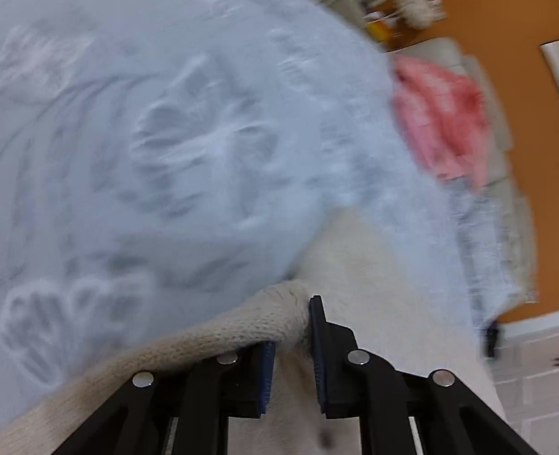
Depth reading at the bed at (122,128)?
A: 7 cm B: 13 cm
B
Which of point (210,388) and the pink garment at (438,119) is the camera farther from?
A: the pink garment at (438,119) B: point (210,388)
A
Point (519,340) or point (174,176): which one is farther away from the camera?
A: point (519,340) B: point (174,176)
A
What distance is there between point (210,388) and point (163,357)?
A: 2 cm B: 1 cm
A
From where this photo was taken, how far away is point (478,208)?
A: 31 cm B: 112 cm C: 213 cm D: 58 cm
B
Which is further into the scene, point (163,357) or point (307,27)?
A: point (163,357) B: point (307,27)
B
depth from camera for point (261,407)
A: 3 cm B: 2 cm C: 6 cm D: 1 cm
C
